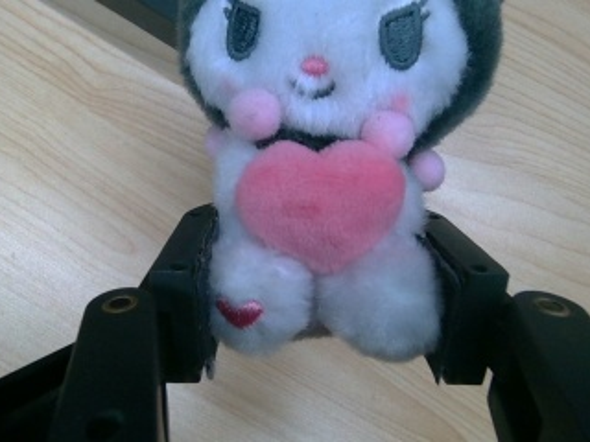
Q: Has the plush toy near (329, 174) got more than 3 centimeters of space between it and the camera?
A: Yep.
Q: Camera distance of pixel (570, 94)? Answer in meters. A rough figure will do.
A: 0.22
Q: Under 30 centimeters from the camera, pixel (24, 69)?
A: Yep.
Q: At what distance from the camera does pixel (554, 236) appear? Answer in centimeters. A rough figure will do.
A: 21
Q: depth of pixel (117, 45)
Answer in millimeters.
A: 191
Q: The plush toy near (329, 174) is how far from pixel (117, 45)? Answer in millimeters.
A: 175
